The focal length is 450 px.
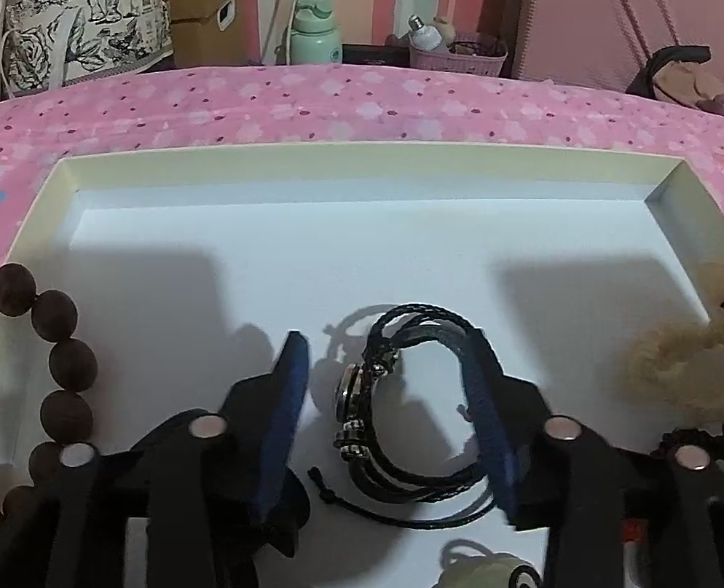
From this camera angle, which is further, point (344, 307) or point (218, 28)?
point (218, 28)

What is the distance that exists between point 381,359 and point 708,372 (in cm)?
12.5

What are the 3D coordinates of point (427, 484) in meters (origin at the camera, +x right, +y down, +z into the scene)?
(0.019, 0.060, 0.130)

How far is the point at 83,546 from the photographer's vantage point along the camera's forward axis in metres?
0.052

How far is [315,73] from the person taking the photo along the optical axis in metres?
0.273

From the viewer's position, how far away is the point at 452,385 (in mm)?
158

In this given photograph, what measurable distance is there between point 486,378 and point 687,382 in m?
0.103

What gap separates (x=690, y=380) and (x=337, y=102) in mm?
237

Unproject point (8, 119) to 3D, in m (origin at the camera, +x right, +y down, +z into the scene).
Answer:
(-0.263, -0.115, 0.236)

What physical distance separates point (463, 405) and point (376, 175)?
0.106 metres

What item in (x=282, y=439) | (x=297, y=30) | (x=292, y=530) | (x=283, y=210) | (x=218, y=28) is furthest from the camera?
(x=297, y=30)

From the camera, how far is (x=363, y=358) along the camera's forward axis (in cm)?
14.7

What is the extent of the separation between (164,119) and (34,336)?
15.6cm

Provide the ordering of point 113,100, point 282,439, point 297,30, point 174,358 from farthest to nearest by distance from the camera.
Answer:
point 297,30
point 113,100
point 174,358
point 282,439

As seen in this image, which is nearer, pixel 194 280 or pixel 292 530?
pixel 292 530

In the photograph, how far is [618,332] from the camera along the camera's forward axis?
0.172 m

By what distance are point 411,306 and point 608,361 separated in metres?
0.085

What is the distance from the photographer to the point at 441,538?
126 millimetres

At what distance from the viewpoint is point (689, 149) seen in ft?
0.818

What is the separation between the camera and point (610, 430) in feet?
0.478

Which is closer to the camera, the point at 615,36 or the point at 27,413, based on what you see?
the point at 27,413

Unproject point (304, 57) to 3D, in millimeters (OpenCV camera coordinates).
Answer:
(-117, -459, 792)

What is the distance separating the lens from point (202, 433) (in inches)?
3.09
